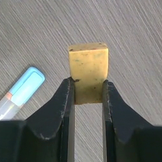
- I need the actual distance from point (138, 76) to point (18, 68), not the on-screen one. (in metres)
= 0.174
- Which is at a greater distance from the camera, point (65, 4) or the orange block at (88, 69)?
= point (65, 4)
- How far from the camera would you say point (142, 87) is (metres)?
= 0.376
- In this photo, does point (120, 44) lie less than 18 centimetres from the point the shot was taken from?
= no
